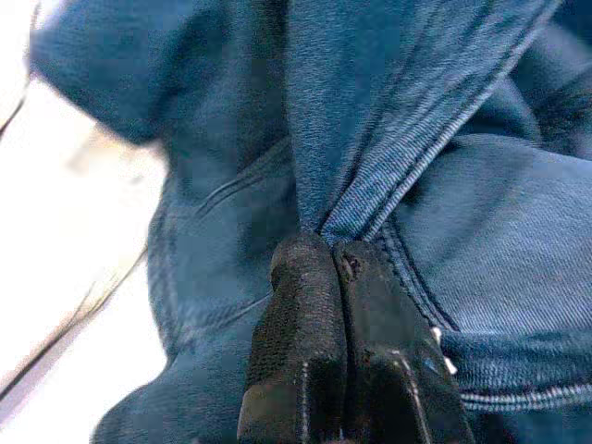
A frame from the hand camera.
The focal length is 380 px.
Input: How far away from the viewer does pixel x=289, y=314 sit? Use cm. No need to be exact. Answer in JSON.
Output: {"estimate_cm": 6}
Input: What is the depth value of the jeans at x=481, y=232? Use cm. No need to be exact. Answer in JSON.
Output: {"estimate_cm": 10}
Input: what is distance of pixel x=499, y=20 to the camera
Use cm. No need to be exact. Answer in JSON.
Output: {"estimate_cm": 10}
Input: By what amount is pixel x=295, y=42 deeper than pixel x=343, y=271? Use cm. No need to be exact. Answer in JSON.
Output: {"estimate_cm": 2}
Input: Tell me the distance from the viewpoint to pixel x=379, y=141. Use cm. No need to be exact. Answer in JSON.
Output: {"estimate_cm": 10}
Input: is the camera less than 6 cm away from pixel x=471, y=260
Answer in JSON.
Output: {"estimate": false}
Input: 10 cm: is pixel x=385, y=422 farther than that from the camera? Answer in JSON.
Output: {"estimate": false}
